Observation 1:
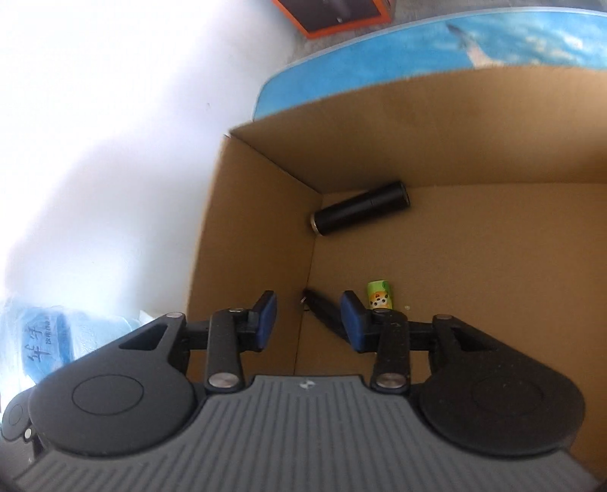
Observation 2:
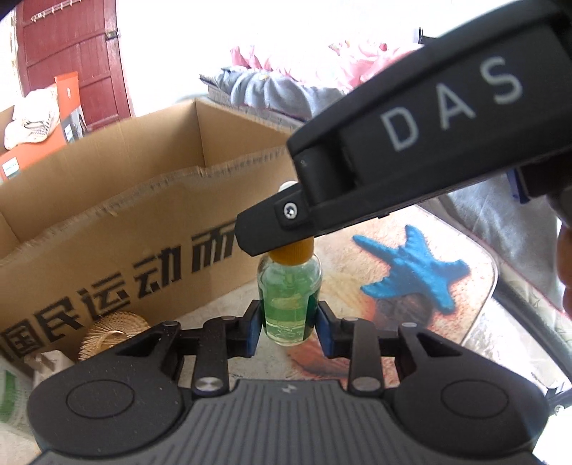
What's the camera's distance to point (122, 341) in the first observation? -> roughly 6.4 centimeters
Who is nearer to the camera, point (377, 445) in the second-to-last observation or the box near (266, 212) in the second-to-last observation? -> point (377, 445) in the second-to-last observation
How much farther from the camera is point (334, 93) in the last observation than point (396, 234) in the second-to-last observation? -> 28.4 centimeters
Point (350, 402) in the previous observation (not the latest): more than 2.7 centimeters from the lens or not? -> yes
